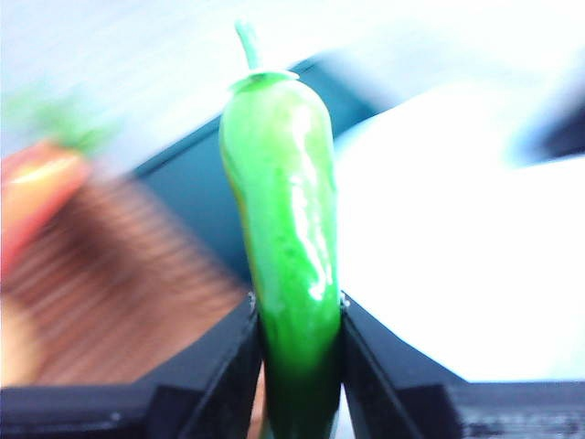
range the spot at pixel column 27, row 366 to the pepper at pixel column 281, row 230 (cm): 25
farther of the spot at pixel column 523, row 92 and the pepper at pixel column 281, row 230: spot at pixel column 523, row 92
farther of the spot at pixel column 499, row 30 and the spot at pixel column 188, row 139: spot at pixel column 499, row 30
camera-to-spot at pixel column 252, row 184 distance (cm): 10
depth to the spot at pixel column 314, row 347 (cm): 10
the spot at pixel column 276, row 153 depth estimate (cm): 10
